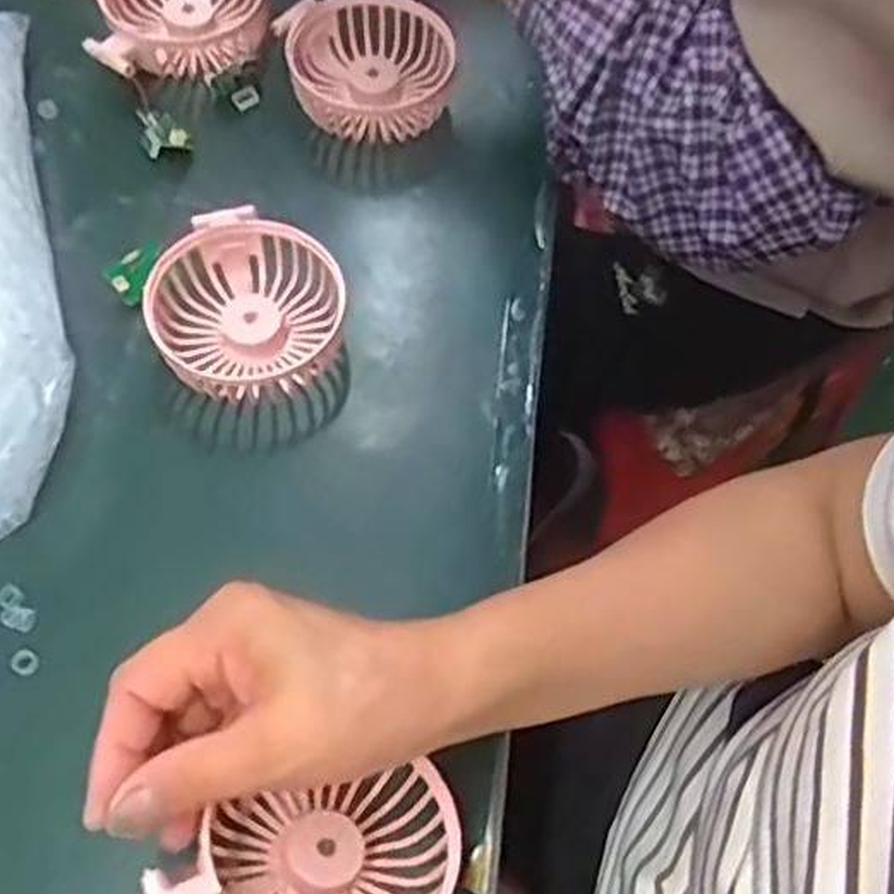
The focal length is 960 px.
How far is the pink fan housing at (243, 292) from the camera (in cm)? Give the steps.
Edges: (140, 304), (347, 304)
Physical span: about 9.7 cm
Span in the image = 347 - 140 = 207 px
Depth = focal length * physical span / span in the image = 960 * 9.7 / 207 = 45.0 cm
